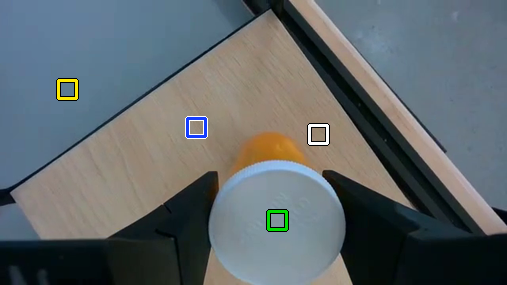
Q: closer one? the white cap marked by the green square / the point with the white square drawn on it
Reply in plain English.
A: The white cap marked by the green square is nearer.
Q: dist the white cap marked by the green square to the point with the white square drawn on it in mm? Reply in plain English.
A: Best guess: 82 millimetres.
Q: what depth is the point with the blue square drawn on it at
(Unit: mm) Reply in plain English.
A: Roughly 155 millimetres from the viewpoint.
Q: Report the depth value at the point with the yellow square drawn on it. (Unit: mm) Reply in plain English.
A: It's 206 millimetres away.
